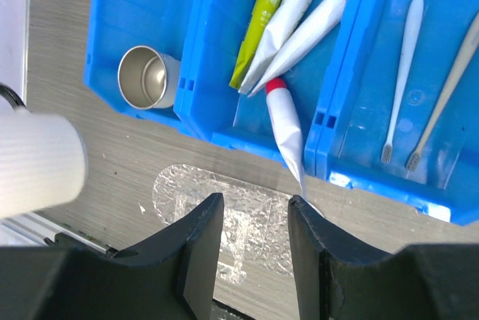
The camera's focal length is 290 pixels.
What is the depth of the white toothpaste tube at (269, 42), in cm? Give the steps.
Physical span ~ 2.5 cm
Edge pixels: (261, 37), (279, 49)
Apparent span = sqrt((279 - 261)**2 + (49 - 37)**2) = 22 px
Distance from the camera = focal length * physical span / apparent span = 290 * 2.5 / 22 = 33.0 cm
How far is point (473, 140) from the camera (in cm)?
29.1
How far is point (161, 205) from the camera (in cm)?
48.1
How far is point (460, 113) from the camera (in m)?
0.312
